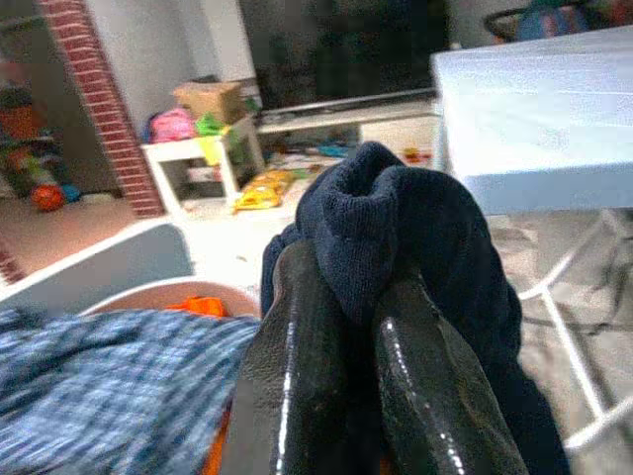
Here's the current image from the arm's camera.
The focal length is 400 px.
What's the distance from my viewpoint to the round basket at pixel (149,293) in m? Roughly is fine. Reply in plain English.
The camera's distance to the round basket at pixel (149,293) comes out to 0.52 m.
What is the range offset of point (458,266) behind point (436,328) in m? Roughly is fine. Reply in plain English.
Relative to the camera, point (458,266) is deeper than point (436,328) by 0.04 m.
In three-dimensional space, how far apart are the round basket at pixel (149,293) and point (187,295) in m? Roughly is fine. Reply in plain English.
The segment joining the round basket at pixel (149,293) and point (187,295) has a length of 0.05 m.
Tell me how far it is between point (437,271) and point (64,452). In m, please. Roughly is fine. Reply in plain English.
The distance separating point (437,271) and point (64,452) is roughly 0.32 m.
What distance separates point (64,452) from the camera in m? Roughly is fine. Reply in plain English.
From the viewpoint of this photo, point (64,452) is 0.29 m away.
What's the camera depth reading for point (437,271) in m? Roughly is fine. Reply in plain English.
In camera coordinates, point (437,271) has a depth of 0.10 m.
